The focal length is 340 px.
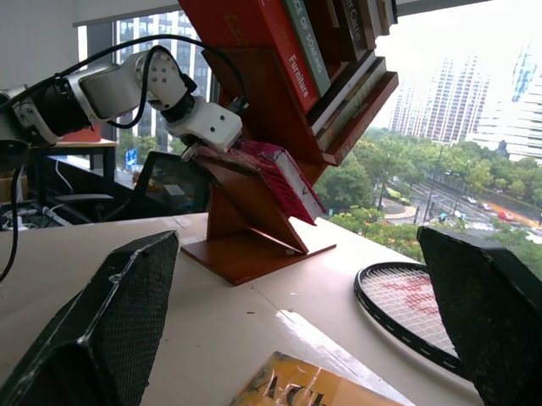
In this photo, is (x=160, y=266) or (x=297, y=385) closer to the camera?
(x=160, y=266)

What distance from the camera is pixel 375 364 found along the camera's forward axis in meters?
0.366

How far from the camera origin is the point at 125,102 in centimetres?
37.3

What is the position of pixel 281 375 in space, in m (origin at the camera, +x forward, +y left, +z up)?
(0.318, -0.014, -0.164)

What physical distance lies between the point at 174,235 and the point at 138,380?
0.133ft

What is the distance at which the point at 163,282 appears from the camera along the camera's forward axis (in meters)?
0.089

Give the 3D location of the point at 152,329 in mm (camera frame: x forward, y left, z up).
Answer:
(80, 28, -30)

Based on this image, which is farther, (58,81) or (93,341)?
(58,81)

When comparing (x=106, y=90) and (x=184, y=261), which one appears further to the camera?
(x=184, y=261)

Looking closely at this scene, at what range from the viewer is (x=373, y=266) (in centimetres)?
56.5

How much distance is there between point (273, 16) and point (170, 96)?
0.168m

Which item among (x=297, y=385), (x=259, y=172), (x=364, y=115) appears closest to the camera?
(x=297, y=385)

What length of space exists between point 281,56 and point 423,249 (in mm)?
407

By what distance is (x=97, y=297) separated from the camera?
0.209 ft

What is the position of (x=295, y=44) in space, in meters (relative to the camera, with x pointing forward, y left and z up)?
(0.460, -0.039, 0.222)

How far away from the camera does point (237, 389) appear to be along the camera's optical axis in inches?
12.55

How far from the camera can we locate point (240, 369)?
344 mm

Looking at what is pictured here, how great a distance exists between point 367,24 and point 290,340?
0.480m

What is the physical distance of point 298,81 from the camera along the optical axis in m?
0.480

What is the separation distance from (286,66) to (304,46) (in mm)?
42

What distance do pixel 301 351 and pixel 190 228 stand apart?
15.68 inches

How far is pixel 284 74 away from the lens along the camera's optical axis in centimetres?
46.3

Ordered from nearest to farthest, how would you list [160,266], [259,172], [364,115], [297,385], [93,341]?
[93,341], [160,266], [297,385], [259,172], [364,115]
